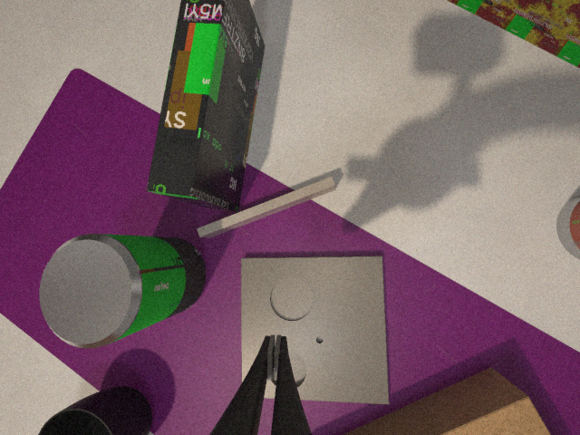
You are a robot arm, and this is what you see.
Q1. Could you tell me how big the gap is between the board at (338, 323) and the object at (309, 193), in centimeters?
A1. 3.0 cm.

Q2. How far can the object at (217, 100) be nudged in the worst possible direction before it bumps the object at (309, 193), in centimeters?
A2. 0.5 cm.

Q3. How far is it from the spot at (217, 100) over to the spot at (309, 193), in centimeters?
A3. 10.6 cm.

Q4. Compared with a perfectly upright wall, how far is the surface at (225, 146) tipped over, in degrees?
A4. 0°.

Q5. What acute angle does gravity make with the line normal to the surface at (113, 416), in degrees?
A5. 89°.

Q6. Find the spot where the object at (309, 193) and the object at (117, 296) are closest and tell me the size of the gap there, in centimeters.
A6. 1.6 cm.

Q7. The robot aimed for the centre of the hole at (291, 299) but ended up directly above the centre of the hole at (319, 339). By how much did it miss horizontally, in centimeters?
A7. 4.3 cm.

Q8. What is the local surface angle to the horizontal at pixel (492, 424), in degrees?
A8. 0°.

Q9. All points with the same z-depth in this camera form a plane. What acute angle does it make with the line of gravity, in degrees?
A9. 81°.

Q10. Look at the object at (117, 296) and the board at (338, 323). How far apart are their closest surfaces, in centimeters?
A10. 3.6 cm.

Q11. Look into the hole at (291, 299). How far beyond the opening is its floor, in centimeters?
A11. 0.3 cm.

